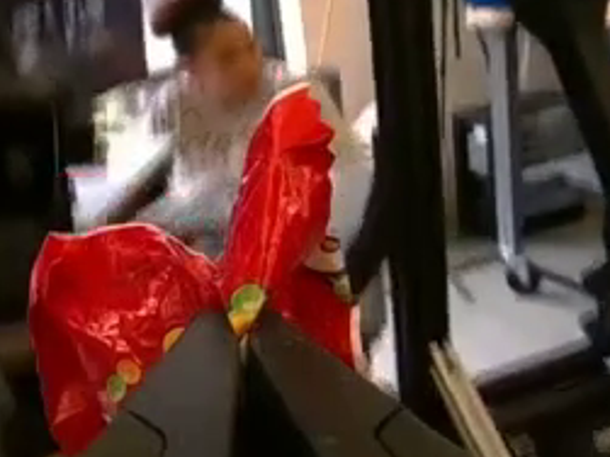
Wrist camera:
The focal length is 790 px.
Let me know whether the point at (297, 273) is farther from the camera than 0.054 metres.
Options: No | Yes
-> Yes
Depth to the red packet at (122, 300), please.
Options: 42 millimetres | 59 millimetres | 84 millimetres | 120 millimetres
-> 120 millimetres
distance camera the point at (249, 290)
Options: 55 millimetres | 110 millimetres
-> 110 millimetres
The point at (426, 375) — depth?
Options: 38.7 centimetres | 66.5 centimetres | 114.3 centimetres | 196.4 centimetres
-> 66.5 centimetres
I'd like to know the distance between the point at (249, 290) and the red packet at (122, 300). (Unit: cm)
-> 2.3 centimetres
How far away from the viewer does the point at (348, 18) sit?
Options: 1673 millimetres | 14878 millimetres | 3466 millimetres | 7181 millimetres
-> 3466 millimetres
